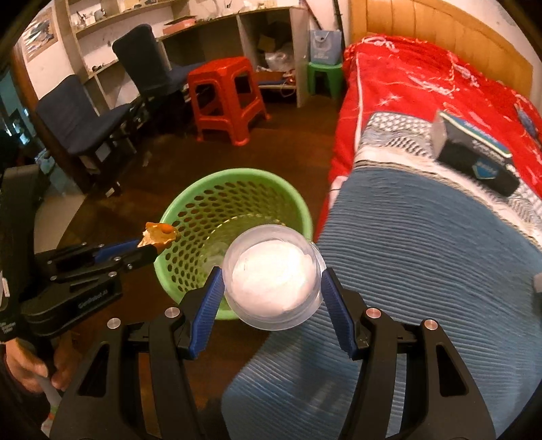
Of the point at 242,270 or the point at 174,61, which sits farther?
the point at 174,61

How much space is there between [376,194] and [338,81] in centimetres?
147.6

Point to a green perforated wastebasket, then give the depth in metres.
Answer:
(189, 206), 0.393 metres

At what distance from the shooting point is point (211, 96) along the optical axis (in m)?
1.189

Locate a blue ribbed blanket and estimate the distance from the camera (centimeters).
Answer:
(423,254), 15.0 centimeters

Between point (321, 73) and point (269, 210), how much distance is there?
4.685 feet

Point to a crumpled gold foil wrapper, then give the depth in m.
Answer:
(161, 234), 0.188 m

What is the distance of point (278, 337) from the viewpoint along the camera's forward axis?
171 millimetres

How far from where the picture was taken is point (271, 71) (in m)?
1.201

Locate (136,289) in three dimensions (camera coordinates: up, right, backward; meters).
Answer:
(-0.289, -0.556, -0.685)

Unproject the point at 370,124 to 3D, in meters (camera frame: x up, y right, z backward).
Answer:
(0.164, 0.170, -0.308)

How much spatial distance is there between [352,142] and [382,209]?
6.69 inches

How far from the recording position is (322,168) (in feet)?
3.108

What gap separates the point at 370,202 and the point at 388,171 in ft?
0.193

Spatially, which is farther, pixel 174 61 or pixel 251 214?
pixel 174 61

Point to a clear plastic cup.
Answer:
[272, 281]

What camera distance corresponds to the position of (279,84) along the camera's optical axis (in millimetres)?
1229

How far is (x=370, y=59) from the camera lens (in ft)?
1.889

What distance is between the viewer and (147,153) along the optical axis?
1.182 meters

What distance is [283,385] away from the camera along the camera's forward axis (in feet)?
0.437
